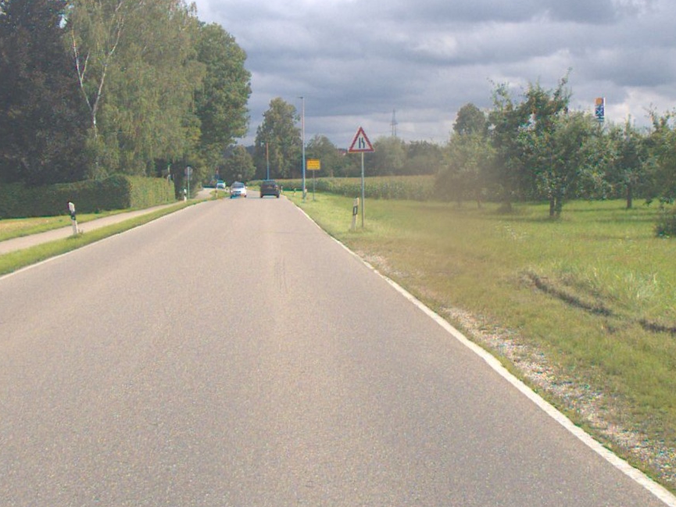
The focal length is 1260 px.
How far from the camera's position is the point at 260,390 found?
30.9 ft

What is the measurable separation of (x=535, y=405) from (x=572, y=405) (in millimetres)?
277

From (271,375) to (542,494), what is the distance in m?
3.91

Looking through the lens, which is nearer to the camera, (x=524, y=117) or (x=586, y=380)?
(x=586, y=380)

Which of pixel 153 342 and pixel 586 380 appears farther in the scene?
pixel 153 342

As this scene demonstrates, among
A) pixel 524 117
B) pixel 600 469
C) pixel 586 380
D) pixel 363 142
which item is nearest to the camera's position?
pixel 600 469

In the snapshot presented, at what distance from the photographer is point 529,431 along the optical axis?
8.00 metres

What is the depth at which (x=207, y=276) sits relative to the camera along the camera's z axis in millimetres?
19587

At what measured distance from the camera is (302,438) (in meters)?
7.67

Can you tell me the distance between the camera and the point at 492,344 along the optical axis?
40.6 ft

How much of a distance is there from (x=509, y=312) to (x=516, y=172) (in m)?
46.6

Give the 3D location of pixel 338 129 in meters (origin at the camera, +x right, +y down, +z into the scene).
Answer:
(0.00, -3.56, 37.75)

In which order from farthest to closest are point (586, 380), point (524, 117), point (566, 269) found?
point (524, 117)
point (566, 269)
point (586, 380)

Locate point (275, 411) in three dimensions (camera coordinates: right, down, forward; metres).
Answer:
(-0.42, 1.00, 8.46)

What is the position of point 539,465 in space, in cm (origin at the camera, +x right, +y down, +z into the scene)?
(110, 111, 701)

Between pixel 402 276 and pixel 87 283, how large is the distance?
16.3 ft

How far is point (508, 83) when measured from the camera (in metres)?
62.6

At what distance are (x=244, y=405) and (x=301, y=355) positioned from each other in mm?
2433

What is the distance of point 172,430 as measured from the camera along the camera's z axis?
7910 mm

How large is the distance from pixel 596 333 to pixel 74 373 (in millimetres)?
5598

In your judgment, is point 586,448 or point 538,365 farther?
point 538,365

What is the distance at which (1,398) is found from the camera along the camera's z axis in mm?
8869

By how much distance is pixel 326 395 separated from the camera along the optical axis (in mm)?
9195
